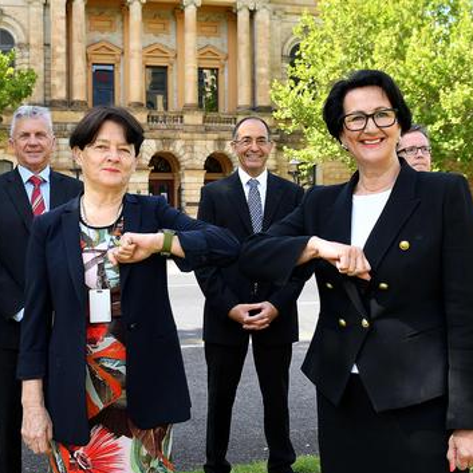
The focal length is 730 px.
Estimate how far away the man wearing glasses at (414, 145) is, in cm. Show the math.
Edge pixels: (416, 124), (416, 170)
Actual span ≈ 32.1 cm
Span in pixels = 170 - 124 = 46 px
Depth = focal length * actual span / span in pixels = 730 * 32.1 / 46 = 509.4 cm
